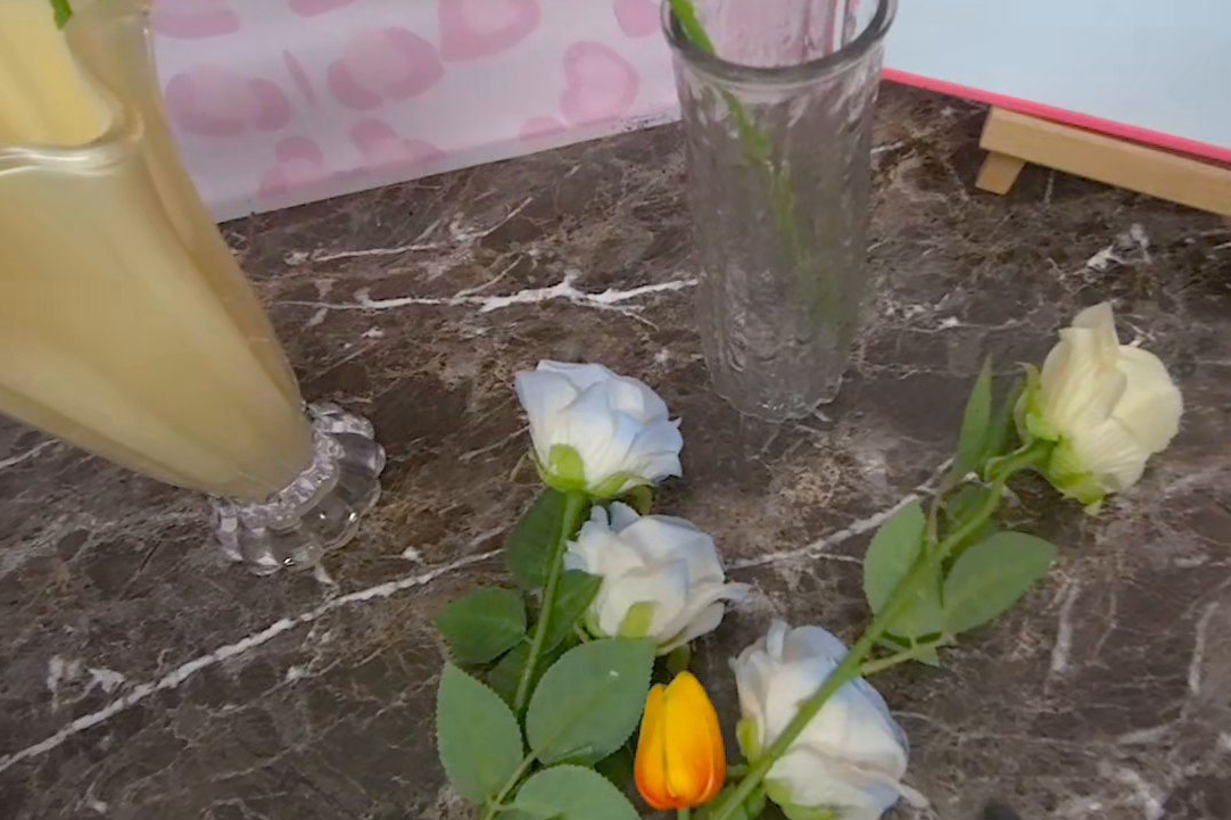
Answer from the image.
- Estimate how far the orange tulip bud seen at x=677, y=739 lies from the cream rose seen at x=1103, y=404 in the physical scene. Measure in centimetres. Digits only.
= 21.9
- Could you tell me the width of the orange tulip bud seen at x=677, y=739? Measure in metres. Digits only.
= 0.032
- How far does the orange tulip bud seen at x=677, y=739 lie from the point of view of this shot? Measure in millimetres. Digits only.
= 289
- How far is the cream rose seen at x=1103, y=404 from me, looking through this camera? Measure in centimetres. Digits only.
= 32.6
